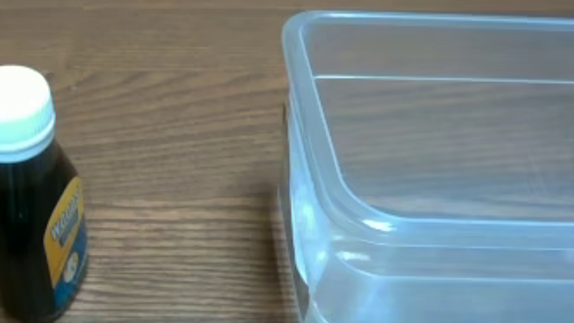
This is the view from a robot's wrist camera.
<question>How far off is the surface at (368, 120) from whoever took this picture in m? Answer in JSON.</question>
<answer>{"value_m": 0.29}</answer>
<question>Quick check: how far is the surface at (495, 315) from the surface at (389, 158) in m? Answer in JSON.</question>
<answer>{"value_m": 0.11}</answer>
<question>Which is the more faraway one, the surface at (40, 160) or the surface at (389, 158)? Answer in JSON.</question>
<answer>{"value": "surface at (389, 158)"}</answer>
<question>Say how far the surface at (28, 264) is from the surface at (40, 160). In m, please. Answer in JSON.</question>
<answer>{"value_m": 0.04}</answer>
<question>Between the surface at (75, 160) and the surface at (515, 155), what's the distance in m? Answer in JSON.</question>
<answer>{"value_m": 0.25}</answer>
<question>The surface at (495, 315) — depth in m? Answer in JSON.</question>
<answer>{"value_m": 0.23}</answer>
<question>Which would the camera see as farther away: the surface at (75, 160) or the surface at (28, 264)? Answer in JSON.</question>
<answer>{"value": "surface at (75, 160)"}</answer>
